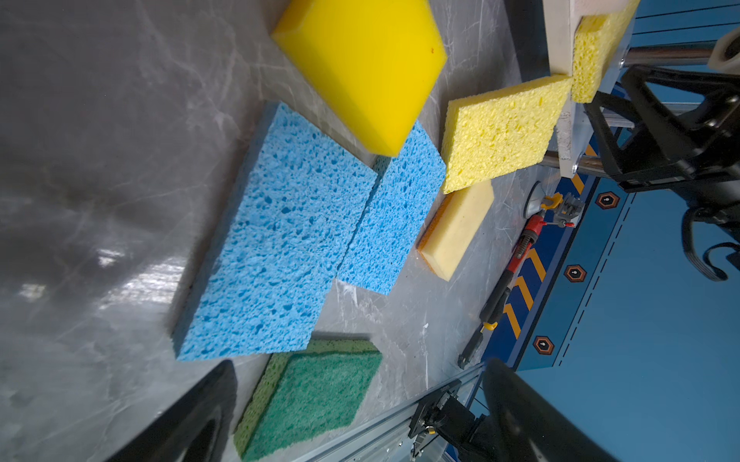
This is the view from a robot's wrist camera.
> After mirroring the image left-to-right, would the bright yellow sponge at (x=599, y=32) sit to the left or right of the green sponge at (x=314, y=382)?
Left
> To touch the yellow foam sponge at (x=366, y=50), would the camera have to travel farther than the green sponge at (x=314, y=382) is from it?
No
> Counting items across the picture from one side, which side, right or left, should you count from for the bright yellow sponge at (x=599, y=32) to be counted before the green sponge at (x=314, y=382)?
Right
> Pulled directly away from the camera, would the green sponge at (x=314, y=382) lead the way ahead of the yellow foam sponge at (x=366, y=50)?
Yes
